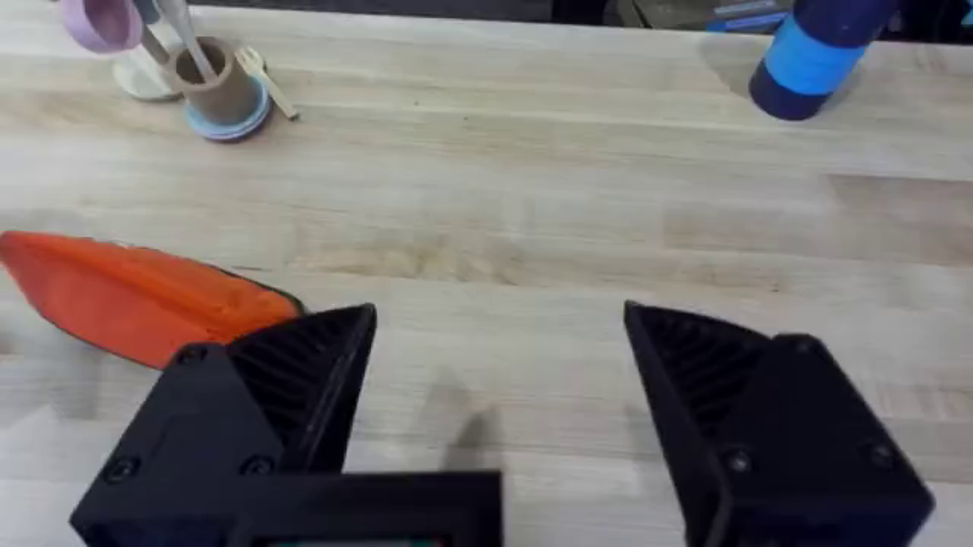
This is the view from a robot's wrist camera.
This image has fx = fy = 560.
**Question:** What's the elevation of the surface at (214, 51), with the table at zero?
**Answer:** About 2.6 in.

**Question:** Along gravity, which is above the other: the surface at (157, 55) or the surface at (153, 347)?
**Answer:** The surface at (153, 347).

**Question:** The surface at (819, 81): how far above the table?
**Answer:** About 2.1 in.

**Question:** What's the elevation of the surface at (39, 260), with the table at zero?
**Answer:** About 3.5 in.

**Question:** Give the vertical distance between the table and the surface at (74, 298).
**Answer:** About 2.8 in.

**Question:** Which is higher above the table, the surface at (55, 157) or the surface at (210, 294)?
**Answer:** The surface at (210, 294).

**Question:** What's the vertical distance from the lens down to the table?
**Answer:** About 17.5 in.

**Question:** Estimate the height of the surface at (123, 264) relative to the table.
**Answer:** About 3.7 in.

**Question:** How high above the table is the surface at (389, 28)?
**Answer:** About 0.0 in.

